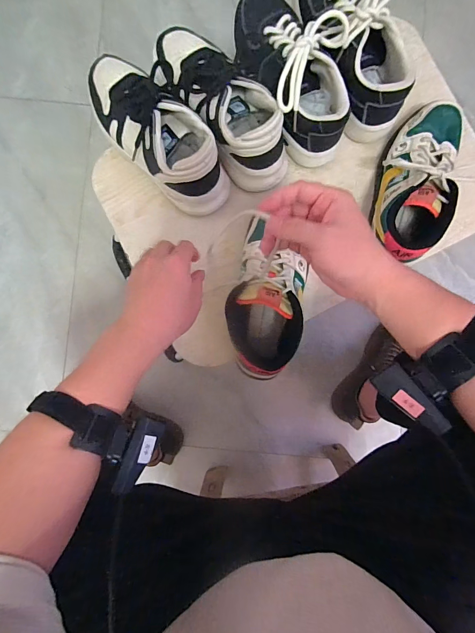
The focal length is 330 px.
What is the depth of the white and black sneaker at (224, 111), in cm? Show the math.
Edges: (167, 29), (283, 179)
True size parallel to the image plane ≈ 27.7 cm
Size in the image = √((283 − 167)² + (179 − 29)²) = 190 px
Depth = focal length × true size ÷ size in the image = 330 × 27.7 ÷ 190 = 48.1 cm
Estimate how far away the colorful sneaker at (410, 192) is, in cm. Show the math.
Edges: (430, 103), (405, 263)
True size parallel to the image plane ≈ 23.9 cm
Size in the image = √((430 − 405)² + (263 − 103)²) = 162 px
Depth = focal length × true size ÷ size in the image = 330 × 23.9 ÷ 162 = 48.7 cm
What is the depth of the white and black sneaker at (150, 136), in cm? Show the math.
Edges: (92, 64), (226, 200)
True size parallel to the image plane ≈ 27.7 cm
Size in the image = √((226 − 92)² + (200 − 64)²) = 191 px
Depth = focal length × true size ÷ size in the image = 330 × 27.7 ÷ 191 = 47.9 cm
